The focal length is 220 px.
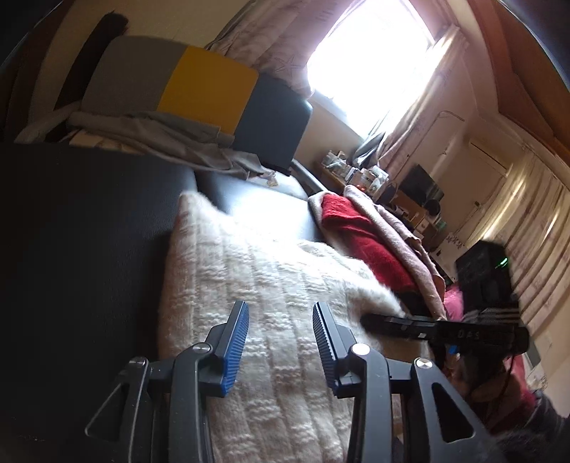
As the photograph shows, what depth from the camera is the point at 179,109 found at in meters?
0.72

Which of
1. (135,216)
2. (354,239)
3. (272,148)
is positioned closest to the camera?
(135,216)

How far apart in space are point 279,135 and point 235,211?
0.82 m

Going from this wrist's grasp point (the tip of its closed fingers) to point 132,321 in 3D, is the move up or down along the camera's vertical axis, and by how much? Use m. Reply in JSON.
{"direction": "down", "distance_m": 0.034}

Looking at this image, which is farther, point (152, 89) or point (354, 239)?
point (152, 89)

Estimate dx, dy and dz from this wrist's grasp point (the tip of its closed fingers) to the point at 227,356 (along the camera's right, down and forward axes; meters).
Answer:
(-0.020, 0.008, -0.053)

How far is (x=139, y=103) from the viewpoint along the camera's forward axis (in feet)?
2.02

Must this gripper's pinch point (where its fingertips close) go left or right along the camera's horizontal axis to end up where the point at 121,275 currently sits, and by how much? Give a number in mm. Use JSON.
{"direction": "left", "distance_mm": 166}

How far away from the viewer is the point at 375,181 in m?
1.55

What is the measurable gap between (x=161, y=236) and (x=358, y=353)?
26.8cm

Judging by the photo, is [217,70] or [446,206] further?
[446,206]

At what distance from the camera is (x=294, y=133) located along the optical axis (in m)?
1.08

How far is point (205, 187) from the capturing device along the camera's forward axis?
421mm

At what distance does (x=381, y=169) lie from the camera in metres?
1.55

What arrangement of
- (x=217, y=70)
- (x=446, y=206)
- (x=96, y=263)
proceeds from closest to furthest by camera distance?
(x=96, y=263) < (x=217, y=70) < (x=446, y=206)

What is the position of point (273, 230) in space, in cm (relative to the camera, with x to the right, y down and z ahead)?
(-1.2, -3.3, 42.7)

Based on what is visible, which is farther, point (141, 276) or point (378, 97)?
point (378, 97)

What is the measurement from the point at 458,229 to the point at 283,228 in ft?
10.16

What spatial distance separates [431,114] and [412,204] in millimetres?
1029

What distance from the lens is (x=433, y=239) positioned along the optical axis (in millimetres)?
2428

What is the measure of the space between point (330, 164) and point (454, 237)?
222.2 centimetres

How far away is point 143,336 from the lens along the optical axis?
0.16m

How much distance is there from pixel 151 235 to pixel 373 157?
71.58 inches

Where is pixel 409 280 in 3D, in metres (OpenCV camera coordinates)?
(0.276, 0.071, 0.404)

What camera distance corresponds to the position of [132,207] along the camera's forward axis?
266mm

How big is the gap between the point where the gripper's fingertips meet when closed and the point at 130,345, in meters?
0.14

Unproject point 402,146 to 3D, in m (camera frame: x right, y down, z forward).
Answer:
(1.047, -0.860, 1.516)
